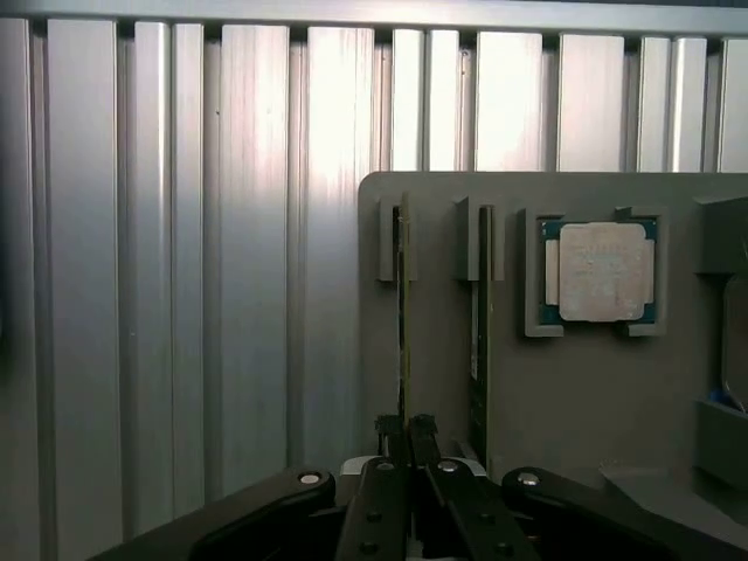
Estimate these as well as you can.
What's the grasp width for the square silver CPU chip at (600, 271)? 4.2 cm.
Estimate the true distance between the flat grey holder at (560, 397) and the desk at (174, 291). 18.9 cm.
